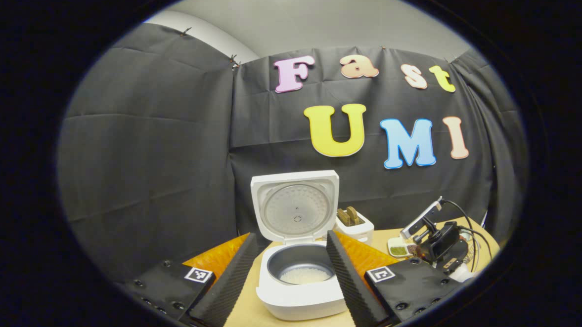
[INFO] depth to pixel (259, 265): 510 mm
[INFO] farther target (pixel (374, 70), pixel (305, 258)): pixel (374, 70)
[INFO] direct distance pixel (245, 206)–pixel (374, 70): 1375 mm
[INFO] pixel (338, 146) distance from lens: 863 mm
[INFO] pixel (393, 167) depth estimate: 779 mm
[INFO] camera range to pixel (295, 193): 461 mm
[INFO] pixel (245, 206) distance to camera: 1022 mm
